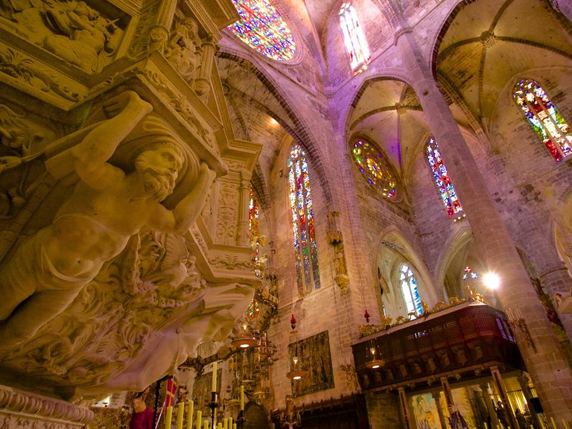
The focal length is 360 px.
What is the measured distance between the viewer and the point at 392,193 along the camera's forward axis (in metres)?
17.8

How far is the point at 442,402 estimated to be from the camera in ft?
35.5

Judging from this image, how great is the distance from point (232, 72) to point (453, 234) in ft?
38.7

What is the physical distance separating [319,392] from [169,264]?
980 cm

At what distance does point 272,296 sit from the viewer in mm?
13488

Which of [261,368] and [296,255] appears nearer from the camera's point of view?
[261,368]

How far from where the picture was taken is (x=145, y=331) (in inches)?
89.7

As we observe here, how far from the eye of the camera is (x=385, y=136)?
1853cm

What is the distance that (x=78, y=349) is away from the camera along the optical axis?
6.41 ft

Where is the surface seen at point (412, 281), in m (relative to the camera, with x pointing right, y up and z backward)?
(6.07, -3.17, -16.89)

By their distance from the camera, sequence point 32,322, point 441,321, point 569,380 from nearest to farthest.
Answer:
point 32,322, point 569,380, point 441,321

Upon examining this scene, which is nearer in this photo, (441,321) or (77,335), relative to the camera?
(77,335)

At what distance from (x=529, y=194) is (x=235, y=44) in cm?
1267

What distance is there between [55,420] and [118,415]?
7.07 meters

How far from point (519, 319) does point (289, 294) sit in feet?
25.5

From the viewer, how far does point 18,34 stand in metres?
1.81

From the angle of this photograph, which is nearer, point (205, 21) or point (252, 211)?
point (205, 21)

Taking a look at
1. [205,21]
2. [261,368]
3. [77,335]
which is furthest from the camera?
[261,368]

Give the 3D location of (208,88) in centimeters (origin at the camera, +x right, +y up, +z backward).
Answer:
(-59, 96, -272)

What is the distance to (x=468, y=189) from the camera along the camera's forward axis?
923 cm

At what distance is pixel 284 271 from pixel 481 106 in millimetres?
11576

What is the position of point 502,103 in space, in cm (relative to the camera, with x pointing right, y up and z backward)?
(970, 495, -1579)

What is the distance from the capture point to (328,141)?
49.1 feet
